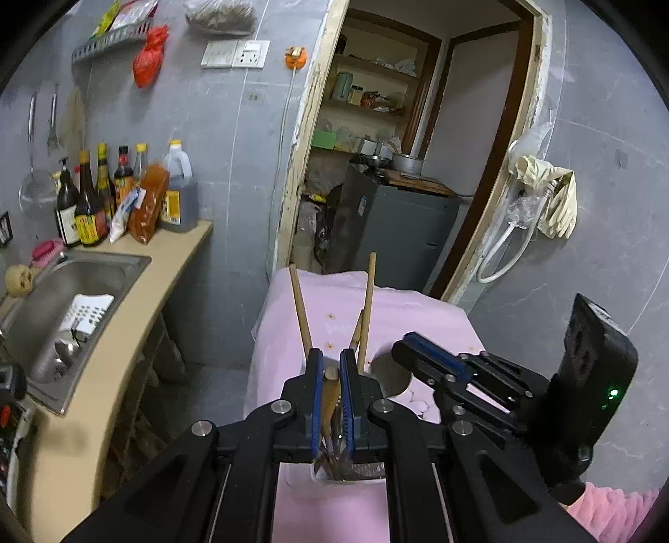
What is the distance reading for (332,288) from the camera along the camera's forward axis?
53.6 cm

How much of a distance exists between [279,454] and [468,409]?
0.381 feet

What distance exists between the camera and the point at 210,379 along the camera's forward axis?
1.071m

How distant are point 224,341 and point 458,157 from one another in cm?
154.5

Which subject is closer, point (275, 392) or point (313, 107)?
point (275, 392)

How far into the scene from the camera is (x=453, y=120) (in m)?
1.210

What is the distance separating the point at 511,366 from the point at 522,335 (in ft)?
2.577

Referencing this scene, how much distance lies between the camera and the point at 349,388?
0.092 m

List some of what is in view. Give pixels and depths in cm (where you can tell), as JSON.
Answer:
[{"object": "steel sink", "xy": [63, 300]}, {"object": "holder", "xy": [347, 476]}, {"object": "wooden utensil handle", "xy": [330, 393], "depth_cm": 12.5}, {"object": "grey cabinet", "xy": [397, 225], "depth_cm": 117.0}]

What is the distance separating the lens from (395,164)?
128.5cm

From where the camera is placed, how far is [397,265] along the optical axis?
1.317 metres

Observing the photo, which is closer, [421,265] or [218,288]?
[218,288]

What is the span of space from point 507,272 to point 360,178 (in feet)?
2.755

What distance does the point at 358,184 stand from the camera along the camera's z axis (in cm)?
125.0

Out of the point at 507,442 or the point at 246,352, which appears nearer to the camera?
the point at 507,442

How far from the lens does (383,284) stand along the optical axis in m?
1.384

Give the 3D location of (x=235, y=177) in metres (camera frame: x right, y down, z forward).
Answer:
(-0.266, -0.319, 0.633)

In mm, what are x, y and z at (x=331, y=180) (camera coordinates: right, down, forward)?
(6, -851, 1839)
